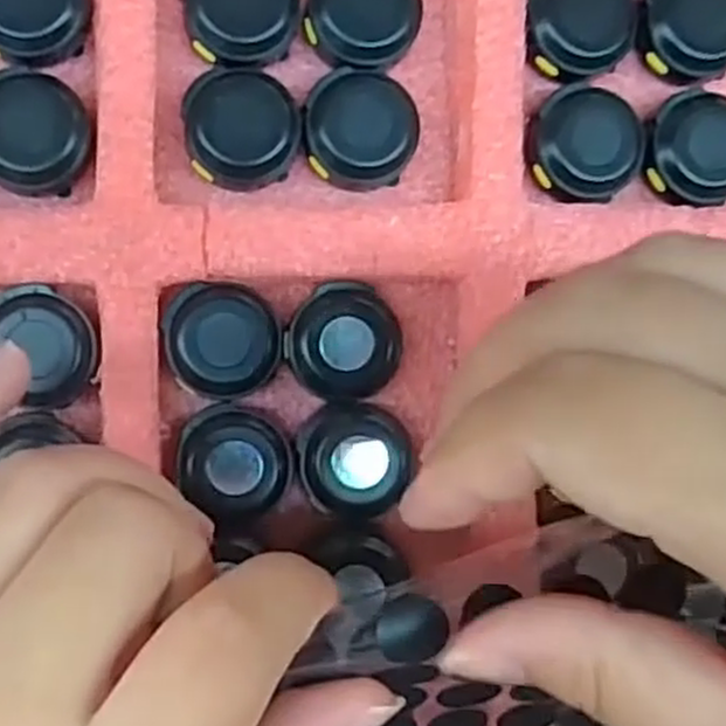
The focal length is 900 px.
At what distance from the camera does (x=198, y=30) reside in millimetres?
230

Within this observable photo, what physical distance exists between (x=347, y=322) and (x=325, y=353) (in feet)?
0.03

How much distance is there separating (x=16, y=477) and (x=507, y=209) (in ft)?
0.47

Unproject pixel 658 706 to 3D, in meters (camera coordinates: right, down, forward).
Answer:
(0.045, 0.053, 0.143)

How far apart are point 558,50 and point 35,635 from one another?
0.19 m

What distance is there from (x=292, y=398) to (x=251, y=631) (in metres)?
0.10

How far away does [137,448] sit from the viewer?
221mm

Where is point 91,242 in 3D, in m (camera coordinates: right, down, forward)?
(-0.068, -0.030, 0.220)

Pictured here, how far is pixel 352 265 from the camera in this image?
233 millimetres

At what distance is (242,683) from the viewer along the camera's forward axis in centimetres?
14.3

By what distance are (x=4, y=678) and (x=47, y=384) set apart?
0.09 m

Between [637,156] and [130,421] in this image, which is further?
[637,156]

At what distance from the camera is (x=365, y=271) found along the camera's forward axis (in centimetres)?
23.4

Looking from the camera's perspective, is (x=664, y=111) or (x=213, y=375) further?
(x=664, y=111)

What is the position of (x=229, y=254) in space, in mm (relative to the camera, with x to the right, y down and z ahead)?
(-34, -28, 227)

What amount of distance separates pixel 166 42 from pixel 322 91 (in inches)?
1.70

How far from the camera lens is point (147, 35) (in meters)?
0.23

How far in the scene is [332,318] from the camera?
231mm

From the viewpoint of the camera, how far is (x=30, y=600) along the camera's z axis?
5.58 inches

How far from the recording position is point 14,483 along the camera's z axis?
0.15m
